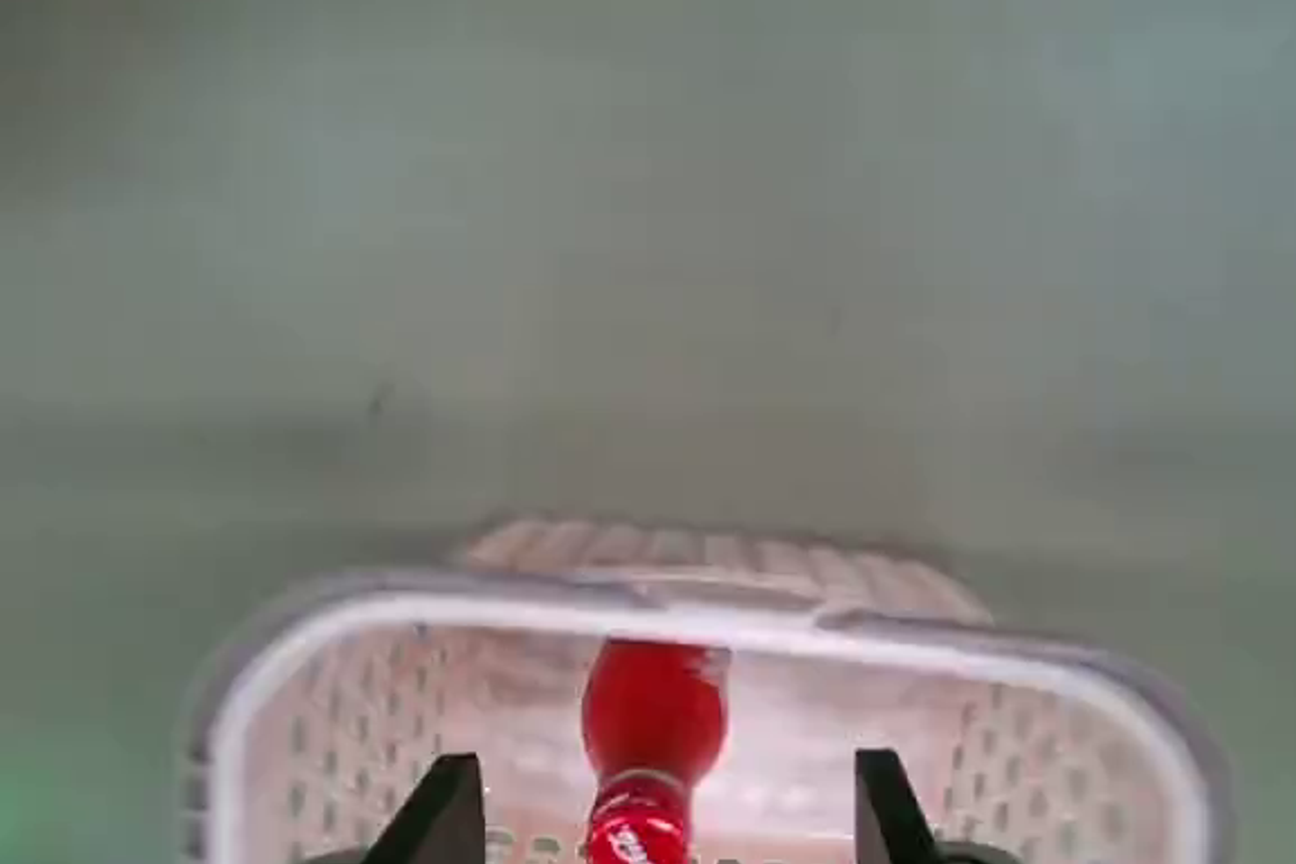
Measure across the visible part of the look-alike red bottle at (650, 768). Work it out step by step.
Actual size ~ 3.9 cm
Edges: (594, 767), (708, 771)
Apparent size = sqrt((708 - 594)**2 + (771 - 767)**2) = 114 px
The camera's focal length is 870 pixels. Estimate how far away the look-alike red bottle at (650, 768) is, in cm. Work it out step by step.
Distance from the camera = focal length * actual size / apparent size = 870 * 3.9 / 114 = 29.8 cm
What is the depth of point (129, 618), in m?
0.424
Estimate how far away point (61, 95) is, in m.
0.361
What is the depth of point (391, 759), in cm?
35.8
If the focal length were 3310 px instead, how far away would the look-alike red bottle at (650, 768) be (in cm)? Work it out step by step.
Distance from the camera = focal length * actual size / apparent size = 3310 * 3.9 / 114 = 113.2 cm
